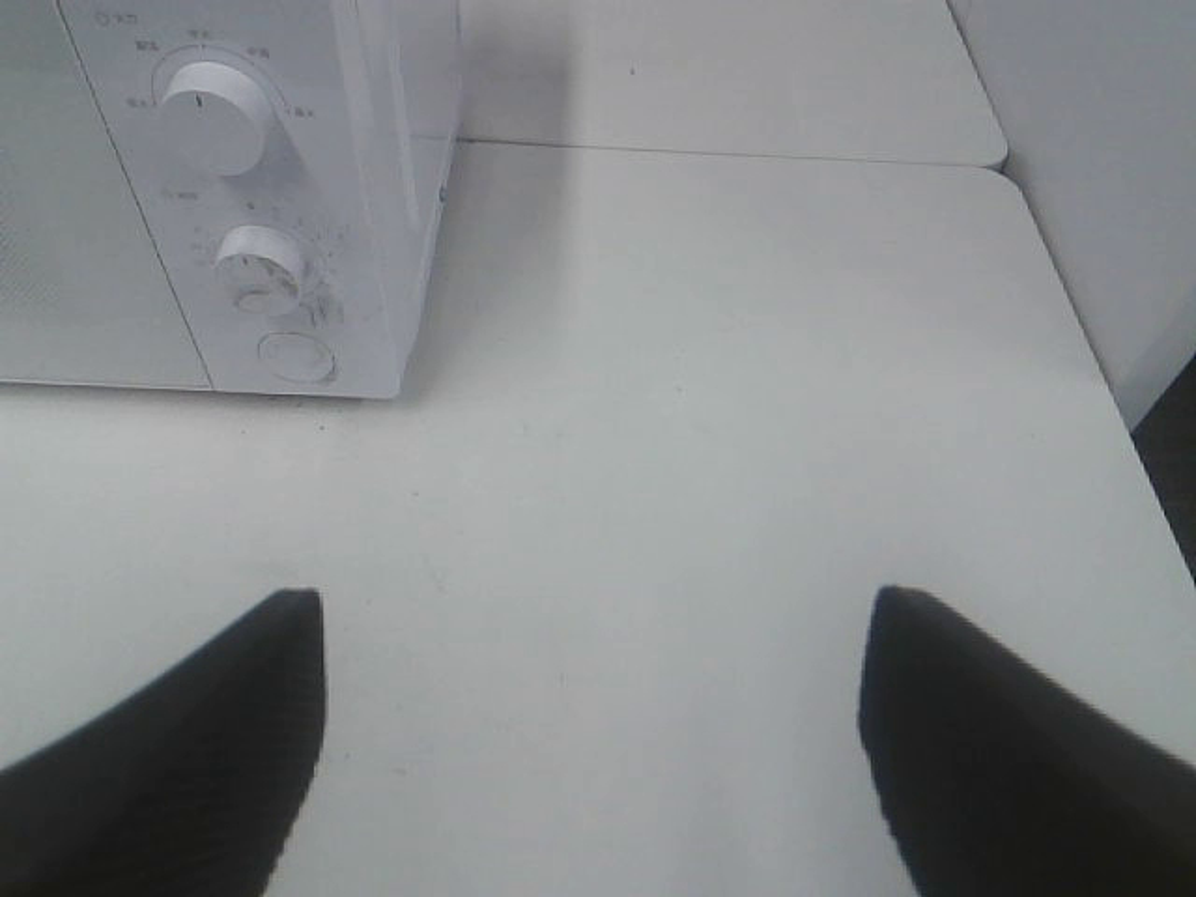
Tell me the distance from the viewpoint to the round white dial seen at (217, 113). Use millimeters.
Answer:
327
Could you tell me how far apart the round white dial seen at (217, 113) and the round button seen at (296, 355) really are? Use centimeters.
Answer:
14.4
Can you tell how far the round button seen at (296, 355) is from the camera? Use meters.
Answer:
0.448
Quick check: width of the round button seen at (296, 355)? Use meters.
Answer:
0.035
